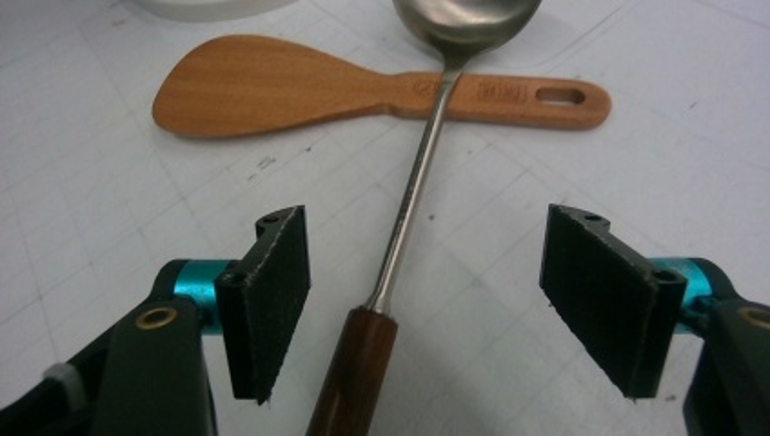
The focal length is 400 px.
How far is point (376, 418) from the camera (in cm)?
12.5
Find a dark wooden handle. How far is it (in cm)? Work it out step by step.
Position in the image: (345, 404)
Opposite edges: (328, 369), (380, 387)
Apparent size = √((380 - 328)² + (387 - 369)²) = 55 px
True size ≈ 1.6 cm
Depth = focal length × true size / apparent size = 400 × 1.6 / 55 = 11.6 cm
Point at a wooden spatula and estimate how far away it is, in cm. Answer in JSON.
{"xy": [253, 86], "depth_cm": 20.4}
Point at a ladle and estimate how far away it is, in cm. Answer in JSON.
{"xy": [465, 28], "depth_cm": 18.1}
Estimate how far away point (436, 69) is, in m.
0.20
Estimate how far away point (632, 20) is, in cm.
19.2
